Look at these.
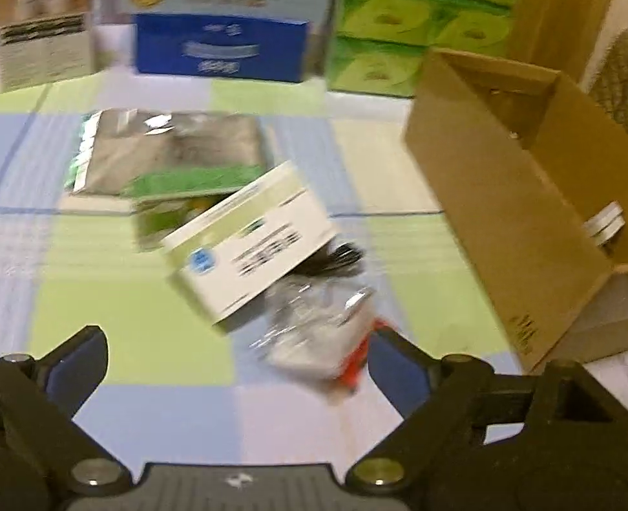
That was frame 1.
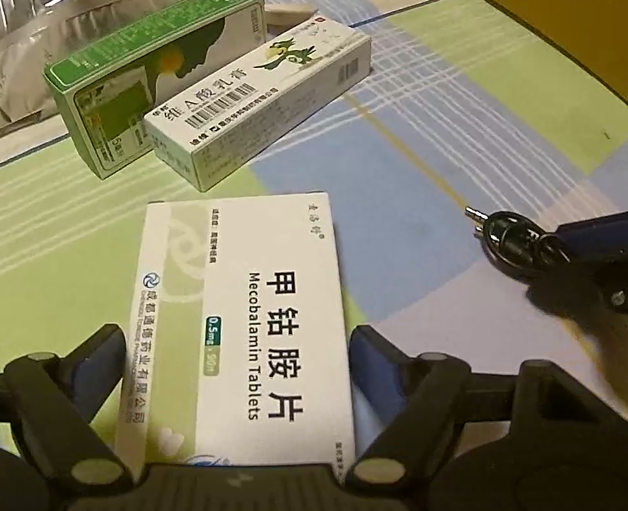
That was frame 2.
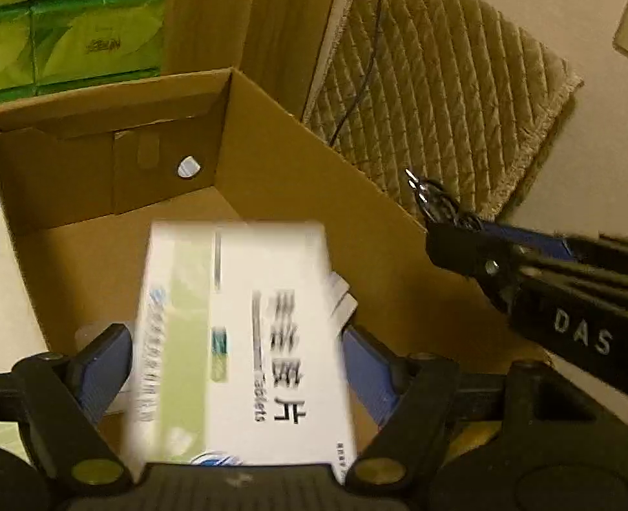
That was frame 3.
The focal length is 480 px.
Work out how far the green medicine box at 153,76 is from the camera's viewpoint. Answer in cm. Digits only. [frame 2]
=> 20.0
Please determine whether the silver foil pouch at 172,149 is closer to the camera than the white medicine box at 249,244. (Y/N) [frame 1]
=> N
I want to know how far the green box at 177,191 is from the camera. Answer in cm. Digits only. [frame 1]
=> 35.9
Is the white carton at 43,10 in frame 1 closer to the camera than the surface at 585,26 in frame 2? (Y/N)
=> N
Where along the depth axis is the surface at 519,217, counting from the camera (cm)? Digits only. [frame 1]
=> 36.8
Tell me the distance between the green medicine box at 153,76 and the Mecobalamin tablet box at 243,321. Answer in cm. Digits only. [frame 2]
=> 12.7
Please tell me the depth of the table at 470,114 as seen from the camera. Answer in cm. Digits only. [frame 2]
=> 24.3
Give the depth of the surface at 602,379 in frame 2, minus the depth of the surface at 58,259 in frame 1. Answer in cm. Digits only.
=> -18.4
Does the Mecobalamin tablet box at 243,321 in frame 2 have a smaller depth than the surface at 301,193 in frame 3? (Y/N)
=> Y
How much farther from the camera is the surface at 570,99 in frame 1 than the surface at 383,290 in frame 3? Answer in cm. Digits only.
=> 21.0
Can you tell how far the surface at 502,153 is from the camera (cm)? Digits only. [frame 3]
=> 64.1
